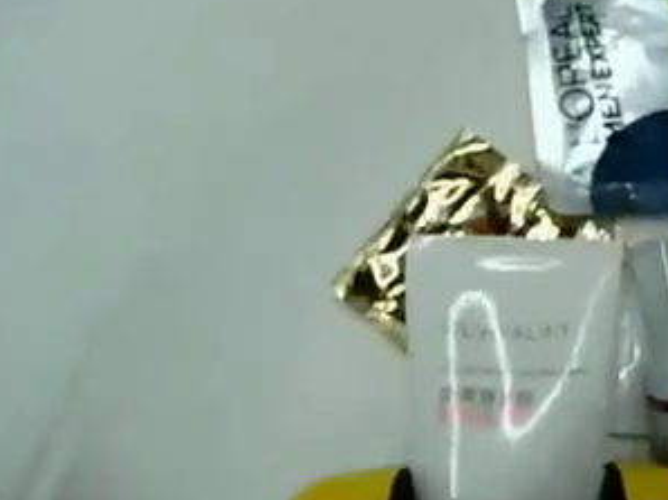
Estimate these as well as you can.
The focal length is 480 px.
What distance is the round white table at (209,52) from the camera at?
20.5 centimeters.
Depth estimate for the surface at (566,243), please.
11.1 centimeters.
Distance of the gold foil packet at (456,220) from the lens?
14.0 centimeters.
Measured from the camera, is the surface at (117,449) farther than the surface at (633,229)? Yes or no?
Yes.
